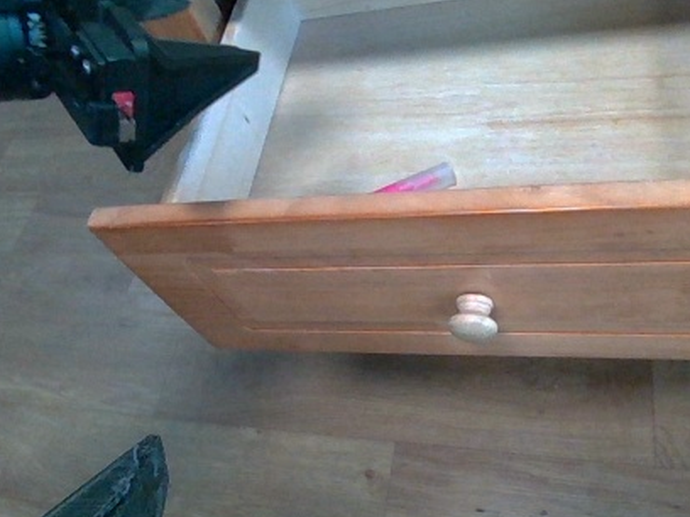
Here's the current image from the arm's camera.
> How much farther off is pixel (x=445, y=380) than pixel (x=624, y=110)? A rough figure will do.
25 cm
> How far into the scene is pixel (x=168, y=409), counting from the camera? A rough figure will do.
76 cm
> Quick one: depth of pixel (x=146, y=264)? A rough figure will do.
37 cm
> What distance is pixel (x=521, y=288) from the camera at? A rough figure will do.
32 cm
